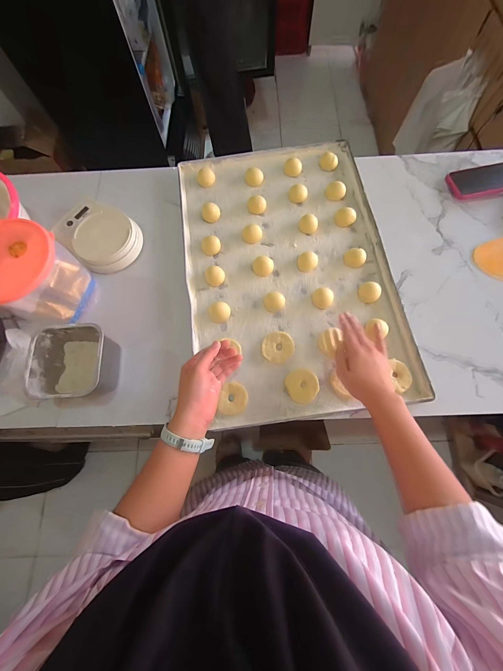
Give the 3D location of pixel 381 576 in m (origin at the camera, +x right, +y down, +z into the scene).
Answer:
(0.099, 0.183, 0.199)

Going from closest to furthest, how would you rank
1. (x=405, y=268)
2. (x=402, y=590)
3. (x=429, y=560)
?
(x=402, y=590), (x=429, y=560), (x=405, y=268)

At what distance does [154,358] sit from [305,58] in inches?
98.58

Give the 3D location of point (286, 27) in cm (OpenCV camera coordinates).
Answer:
(23.1, -200.7, 170.9)

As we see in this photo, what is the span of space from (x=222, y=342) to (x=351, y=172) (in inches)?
20.23

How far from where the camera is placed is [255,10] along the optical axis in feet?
3.97

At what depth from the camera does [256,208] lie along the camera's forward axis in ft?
1.91

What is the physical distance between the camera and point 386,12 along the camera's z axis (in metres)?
1.49

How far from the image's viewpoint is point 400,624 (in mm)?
159

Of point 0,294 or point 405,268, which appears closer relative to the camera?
point 0,294

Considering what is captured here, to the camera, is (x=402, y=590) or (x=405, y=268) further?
(x=405, y=268)

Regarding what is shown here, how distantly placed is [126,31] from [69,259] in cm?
95.9

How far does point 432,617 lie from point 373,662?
0.07 metres

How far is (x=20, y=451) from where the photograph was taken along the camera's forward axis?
90.6 centimetres

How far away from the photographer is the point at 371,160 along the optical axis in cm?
62.1

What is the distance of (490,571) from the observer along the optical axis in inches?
9.29

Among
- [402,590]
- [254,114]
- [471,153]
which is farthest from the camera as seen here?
[254,114]

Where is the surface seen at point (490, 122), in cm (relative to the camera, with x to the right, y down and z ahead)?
(80.8, -71.9, 88.4)

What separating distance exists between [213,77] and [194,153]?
489mm

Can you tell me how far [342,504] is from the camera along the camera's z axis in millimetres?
417

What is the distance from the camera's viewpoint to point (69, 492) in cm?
118.0

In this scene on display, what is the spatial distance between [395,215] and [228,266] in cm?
39.2

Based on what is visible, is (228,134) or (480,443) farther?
(228,134)
